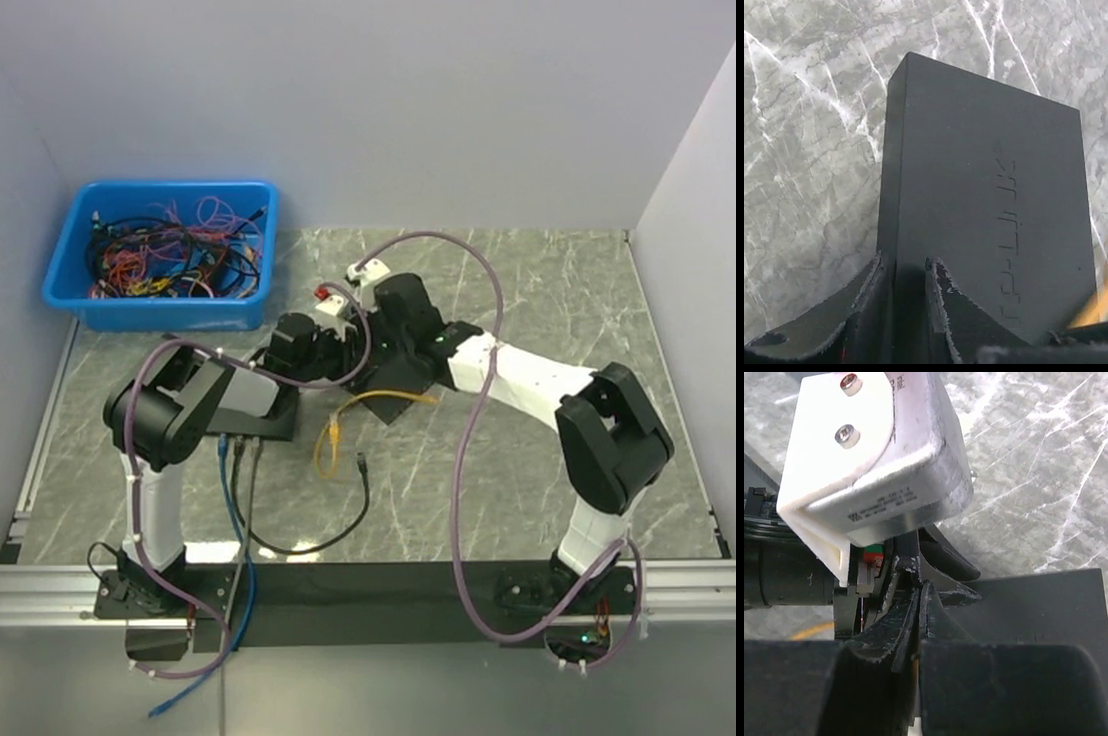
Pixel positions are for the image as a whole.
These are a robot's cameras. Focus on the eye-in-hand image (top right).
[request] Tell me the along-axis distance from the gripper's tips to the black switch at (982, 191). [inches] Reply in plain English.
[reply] Looking down the gripper's axis, the fingertips are behind the black switch at (982, 191) by 1.4 inches.
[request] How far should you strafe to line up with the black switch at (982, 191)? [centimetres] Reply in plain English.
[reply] Centering the tool tip on the black switch at (982, 191) calls for a sideways translation of 3.0 centimetres right.
